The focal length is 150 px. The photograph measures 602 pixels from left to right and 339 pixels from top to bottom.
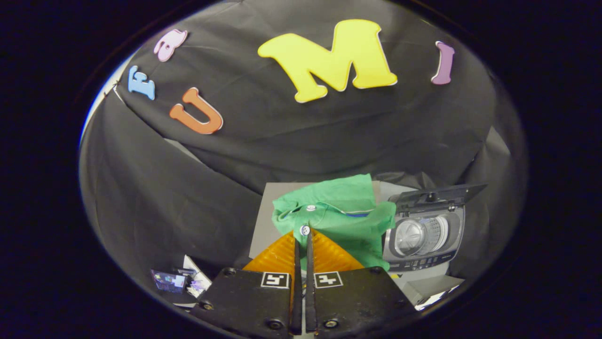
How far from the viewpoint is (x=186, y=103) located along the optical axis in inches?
17.18

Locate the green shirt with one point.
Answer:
(336,211)

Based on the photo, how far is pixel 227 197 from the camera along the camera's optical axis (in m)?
1.051

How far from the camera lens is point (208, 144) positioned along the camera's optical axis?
2.374ft

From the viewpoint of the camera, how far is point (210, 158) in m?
0.857

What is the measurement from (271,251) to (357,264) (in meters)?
0.063

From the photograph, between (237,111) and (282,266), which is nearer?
(282,266)

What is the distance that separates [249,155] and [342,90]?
2.125 ft

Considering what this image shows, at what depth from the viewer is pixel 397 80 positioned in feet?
1.114

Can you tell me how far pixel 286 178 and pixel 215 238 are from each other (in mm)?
780

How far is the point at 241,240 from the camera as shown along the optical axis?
1081mm

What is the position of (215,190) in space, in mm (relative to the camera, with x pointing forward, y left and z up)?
(959, 658, -159)

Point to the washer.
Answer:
[425, 235]

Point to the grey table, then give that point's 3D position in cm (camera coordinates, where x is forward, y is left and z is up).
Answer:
(263, 226), at (42.5, 12.8, -19.2)

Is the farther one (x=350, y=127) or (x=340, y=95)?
(x=350, y=127)

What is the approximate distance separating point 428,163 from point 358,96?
905 mm

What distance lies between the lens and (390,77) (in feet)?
1.079

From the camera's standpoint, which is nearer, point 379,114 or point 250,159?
point 379,114

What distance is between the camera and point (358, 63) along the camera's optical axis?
1.003ft

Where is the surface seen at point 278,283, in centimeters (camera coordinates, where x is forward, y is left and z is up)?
(5.3, 1.3, -6.3)
